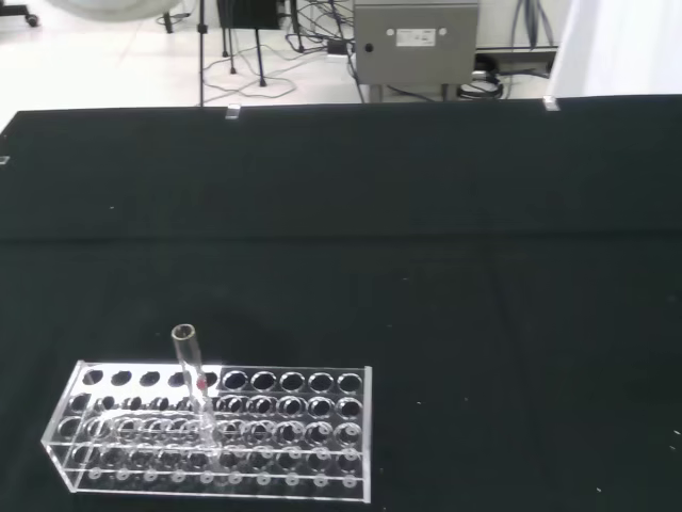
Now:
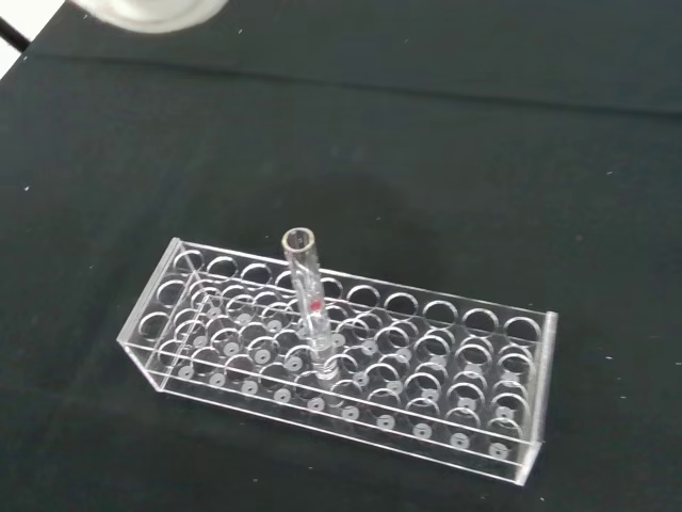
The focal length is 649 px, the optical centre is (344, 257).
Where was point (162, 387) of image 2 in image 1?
[76, 487]
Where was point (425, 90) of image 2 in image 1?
[266, 234]
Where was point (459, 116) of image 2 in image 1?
[294, 250]
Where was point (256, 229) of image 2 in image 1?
[142, 352]
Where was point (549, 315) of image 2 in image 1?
[366, 368]
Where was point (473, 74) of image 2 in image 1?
[301, 219]
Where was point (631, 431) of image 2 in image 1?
[438, 447]
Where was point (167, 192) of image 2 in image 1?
[62, 335]
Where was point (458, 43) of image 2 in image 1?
[287, 199]
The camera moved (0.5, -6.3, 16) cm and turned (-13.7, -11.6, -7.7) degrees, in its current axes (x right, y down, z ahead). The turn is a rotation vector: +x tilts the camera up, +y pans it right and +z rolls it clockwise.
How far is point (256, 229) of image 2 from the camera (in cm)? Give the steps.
Same point in image 1: (142, 352)
Lens distortion: small
Corrected for the turn = (142, 352) rotated by (13.7, 11.6, 7.7) degrees = (280, 177)
Disparity in y = 177 − 229 = -52 px
Pixels from centre = 177 − 257 = -80 px
Depth = (focal length × move down − pixels from centre × move ahead) / disparity = (649 × (-6.3) − (-80) × 16) / (-52) = (-4088.7 − (-1280)) / (-52) = -2808.7 / (-52) = 54.0 cm
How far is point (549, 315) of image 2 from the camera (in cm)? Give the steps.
Same point in image 1: (366, 368)
Lens distortion: small
Corrected for the turn = (366, 368) rotated by (13.7, 11.6, 7.7) degrees = (494, 223)
Disparity in y = 223 − 315 = -92 px
Pixels from centre = 223 − 257 = -34 px
Depth = (focal length × move down − pixels from centre × move ahead) / disparity = (649 × (-6.3) − (-34) × 16) / (-92) = (-4088.7 − (-544)) / (-92) = -3544.7 / (-92) = 38.5 cm
